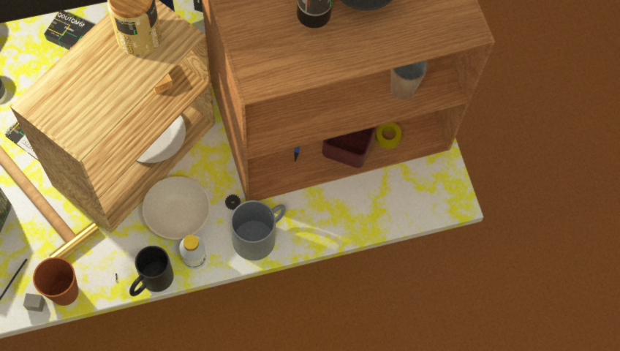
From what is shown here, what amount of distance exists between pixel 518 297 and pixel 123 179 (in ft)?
4.475

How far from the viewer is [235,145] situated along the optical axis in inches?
77.88

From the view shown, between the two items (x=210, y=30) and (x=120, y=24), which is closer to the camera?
(x=120, y=24)

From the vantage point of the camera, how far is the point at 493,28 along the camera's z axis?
10.715 ft

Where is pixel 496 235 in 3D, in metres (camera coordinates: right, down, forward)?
(0.569, 0.184, 2.979)

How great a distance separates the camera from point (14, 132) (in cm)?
209.4

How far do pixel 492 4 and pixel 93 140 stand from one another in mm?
1956

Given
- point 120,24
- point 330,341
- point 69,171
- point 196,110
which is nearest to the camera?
point 120,24

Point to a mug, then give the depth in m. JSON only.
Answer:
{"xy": [152, 267], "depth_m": 1.998}

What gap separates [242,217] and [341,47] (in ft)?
1.580

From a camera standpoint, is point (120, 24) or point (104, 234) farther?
point (104, 234)

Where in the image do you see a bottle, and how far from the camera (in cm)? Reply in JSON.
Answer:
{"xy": [193, 251], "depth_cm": 192.8}

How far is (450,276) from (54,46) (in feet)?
4.489

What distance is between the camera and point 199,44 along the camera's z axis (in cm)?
182.9

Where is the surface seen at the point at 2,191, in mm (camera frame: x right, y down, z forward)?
(-621, 33, 1968)

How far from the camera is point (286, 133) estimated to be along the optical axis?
1.875 meters

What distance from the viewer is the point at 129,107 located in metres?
1.727

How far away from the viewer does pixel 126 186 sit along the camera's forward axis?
6.771 ft

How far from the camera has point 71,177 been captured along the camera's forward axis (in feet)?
6.047
